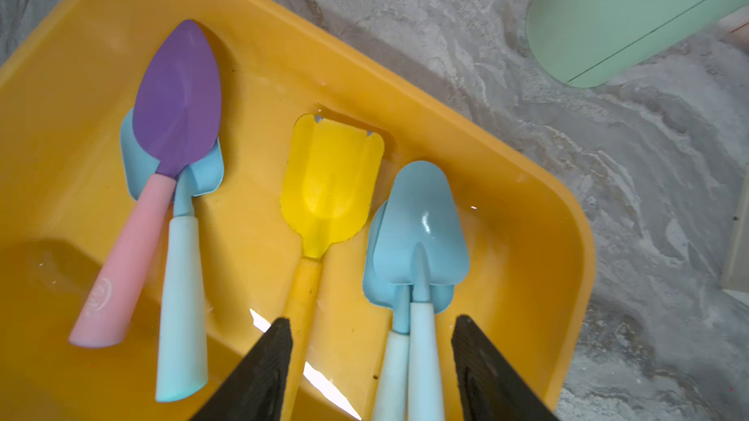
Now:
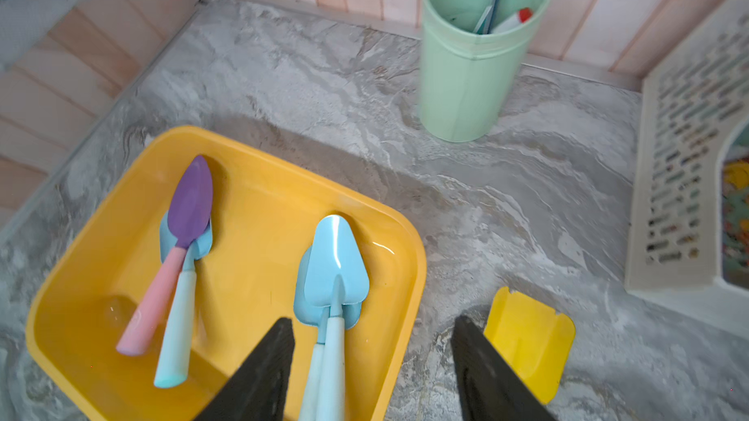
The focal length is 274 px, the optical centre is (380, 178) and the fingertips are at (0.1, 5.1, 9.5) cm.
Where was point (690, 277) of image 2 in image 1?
out of view
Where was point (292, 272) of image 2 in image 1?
[350, 228]
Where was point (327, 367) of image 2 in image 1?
[421, 366]
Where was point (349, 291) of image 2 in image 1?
[438, 268]
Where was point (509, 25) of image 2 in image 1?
out of view
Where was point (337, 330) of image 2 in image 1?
[429, 319]
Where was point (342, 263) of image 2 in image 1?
[433, 229]
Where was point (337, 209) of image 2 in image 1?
[429, 154]
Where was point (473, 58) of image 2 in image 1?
out of view
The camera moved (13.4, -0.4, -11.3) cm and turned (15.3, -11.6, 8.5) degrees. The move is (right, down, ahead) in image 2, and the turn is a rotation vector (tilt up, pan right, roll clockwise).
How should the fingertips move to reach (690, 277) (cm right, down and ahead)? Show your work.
Same point in image 1: out of view, so can't triangulate
Estimated depth ≈ 21.0 cm
Right of the camera ≈ 23.9 cm
Down from the camera ≈ 7.1 cm
From the fingertips = (right, down, depth) - fingertips = (23.9, 7.1, 21.0) - (0.1, 5.1, 9.5) = (23.8, 2.0, 11.5) cm
Between the fingers? no
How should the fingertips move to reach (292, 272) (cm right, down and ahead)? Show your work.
Same point in image 1: (350, 228)
Lens distortion: small
Without the rotation = (350, 228) rotated by (-15.3, 11.6, -8.5) degrees = (420, 310)
Disparity in x = 420 - 292 = 128 px
Pixels from centre = 420 - 380 = 40 px
Depth = (focal length · move right - pixels from centre · move ahead) / disparity = (274 · 13.4 - 40 · (-11.3)) / 128 = (3671.6 - (-452)) / 128 = 4123.6 / 128 = 32.2 cm
Right of the camera ≈ -10.3 cm
Down from the camera ≈ 10.2 cm
From the fingertips = (right, down, depth) - fingertips = (-10.3, 10.2, 32.2) - (0.1, 5.1, 9.5) = (-10.4, 5.1, 22.7) cm
Between the fingers? no
